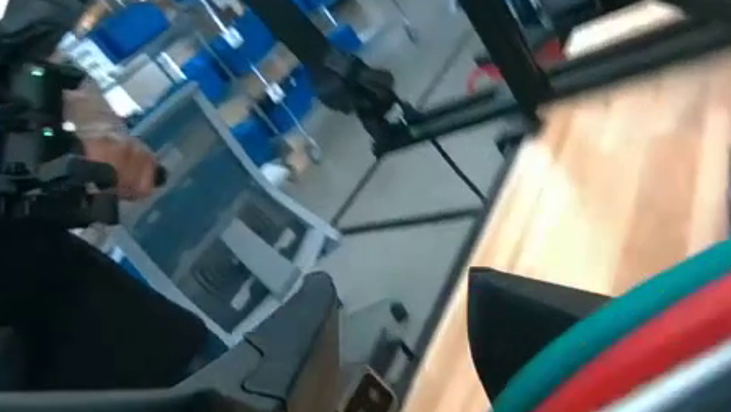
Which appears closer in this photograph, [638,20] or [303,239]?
[638,20]

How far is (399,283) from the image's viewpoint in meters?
2.12

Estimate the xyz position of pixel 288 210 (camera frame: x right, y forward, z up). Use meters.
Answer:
(-0.244, 1.666, -0.013)

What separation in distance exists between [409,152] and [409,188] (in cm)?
39.6

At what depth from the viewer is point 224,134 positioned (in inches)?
60.71

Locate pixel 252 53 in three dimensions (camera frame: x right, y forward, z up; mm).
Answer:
(-782, 3611, 1057)

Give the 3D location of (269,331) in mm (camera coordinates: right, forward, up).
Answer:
(-14, 78, -19)

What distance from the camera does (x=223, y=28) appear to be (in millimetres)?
3491

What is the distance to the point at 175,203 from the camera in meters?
1.47

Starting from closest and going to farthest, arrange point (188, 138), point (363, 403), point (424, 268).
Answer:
1. point (363, 403)
2. point (188, 138)
3. point (424, 268)

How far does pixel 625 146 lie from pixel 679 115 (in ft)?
0.17

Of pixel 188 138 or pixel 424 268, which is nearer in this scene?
pixel 188 138

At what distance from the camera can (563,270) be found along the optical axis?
0.42 meters

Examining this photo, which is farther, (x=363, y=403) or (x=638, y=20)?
(x=638, y=20)

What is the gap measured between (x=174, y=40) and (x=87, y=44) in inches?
20.70

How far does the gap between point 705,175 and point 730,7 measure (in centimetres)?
19.0

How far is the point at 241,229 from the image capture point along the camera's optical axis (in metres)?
1.50

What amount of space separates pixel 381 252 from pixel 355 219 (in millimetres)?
464

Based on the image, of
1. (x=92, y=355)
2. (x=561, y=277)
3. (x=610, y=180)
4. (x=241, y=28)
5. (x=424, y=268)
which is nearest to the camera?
(x=561, y=277)

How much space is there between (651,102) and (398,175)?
2.39 m

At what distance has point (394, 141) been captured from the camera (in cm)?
81.3

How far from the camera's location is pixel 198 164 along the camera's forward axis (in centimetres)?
150.0

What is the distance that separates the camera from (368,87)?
2.548ft
